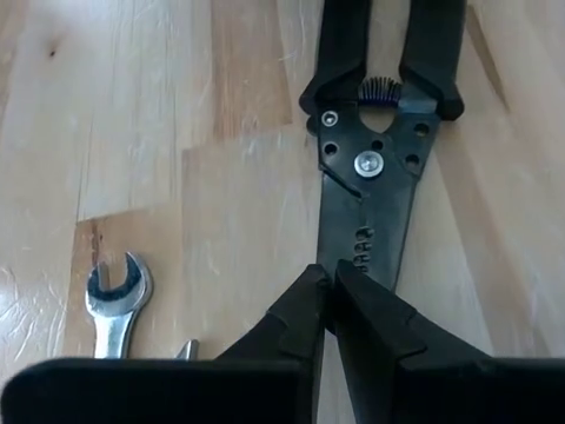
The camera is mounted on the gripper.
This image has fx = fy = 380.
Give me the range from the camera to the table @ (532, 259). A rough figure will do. Looks like 93 millimetres.
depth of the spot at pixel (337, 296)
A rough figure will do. I'd say 96 millimetres.
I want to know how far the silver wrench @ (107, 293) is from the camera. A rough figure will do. Somewhere near 117 millimetres.
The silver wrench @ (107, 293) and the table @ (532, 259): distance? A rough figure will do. About 119 millimetres, straight-line.
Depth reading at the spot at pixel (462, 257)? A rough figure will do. Maybe 98 millimetres.
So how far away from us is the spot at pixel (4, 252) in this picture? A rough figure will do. It's about 134 millimetres away.
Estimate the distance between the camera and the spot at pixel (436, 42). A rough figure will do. About 115 millimetres from the camera.
